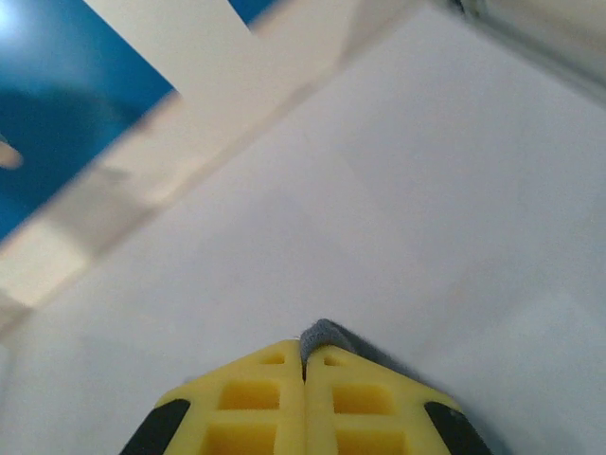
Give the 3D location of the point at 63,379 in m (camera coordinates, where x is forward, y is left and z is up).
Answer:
(0.552, 0.356, -0.228)

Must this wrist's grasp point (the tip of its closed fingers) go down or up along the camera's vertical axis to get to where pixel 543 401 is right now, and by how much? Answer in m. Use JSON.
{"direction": "down", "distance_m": 0.089}

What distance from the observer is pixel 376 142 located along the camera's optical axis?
449 millimetres

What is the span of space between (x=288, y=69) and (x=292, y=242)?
251 mm

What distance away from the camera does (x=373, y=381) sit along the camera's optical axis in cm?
7.1

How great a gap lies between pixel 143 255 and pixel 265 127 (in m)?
0.280

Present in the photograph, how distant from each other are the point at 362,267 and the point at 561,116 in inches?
9.27

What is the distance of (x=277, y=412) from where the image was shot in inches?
2.49

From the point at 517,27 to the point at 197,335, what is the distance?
1.730 feet

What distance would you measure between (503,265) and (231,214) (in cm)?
34.6

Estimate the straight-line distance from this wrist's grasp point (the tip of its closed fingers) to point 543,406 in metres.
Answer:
0.252

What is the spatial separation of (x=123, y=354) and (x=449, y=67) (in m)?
0.563

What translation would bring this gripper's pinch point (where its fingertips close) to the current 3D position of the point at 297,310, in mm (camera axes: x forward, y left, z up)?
(303, 5, -55)

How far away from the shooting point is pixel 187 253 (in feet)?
1.759

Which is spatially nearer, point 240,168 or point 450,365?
point 450,365

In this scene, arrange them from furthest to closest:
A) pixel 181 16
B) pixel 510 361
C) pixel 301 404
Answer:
pixel 181 16 > pixel 510 361 > pixel 301 404

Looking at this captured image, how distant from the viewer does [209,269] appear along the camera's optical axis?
49.7 cm

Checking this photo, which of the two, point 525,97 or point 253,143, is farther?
point 253,143

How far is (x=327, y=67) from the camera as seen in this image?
0.539 metres

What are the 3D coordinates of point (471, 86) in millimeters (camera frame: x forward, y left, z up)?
(415, -191, 158)

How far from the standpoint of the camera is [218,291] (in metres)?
0.470

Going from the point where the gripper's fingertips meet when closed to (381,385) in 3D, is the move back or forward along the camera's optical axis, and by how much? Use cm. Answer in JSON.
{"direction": "back", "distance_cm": 2.3}

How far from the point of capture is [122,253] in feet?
2.052

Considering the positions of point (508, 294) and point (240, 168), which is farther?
point (240, 168)

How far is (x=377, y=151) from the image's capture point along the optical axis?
442 mm

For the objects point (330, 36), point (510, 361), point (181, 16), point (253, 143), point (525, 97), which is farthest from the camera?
point (253, 143)

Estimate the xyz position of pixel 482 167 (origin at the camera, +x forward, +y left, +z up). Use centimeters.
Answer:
(36.4, -17.8, 5.9)
